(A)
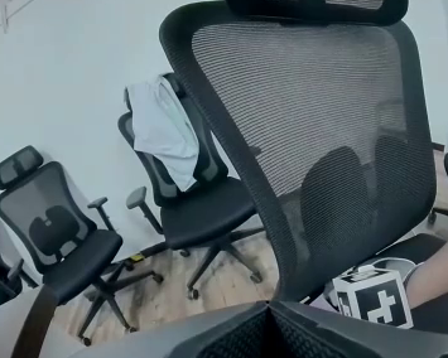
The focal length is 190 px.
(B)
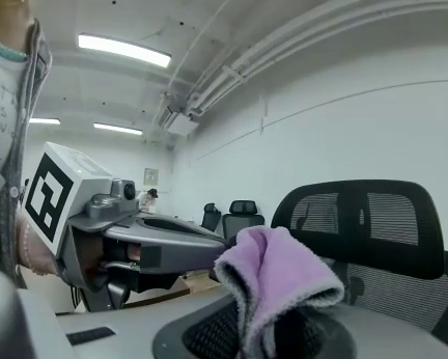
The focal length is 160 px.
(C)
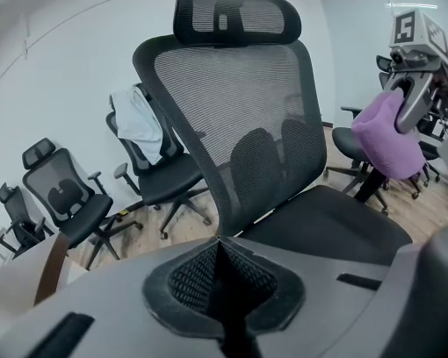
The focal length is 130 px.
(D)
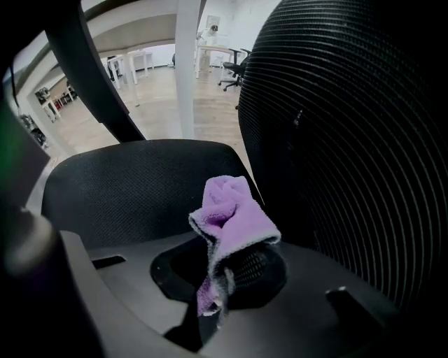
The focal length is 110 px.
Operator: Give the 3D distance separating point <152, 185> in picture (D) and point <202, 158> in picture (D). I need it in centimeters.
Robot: 7.0 cm
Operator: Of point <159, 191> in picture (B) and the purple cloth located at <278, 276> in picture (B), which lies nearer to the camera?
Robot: The purple cloth located at <278, 276> in picture (B) is in front.
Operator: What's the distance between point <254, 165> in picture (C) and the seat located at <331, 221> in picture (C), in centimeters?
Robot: approx 33.0 cm
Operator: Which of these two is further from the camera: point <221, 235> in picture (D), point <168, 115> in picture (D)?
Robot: I think point <168, 115> in picture (D).
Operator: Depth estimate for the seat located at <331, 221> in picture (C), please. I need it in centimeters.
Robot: About 36.2 cm from the camera.
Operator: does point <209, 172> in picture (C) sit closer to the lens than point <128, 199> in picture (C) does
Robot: Yes
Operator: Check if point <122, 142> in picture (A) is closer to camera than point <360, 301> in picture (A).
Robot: No
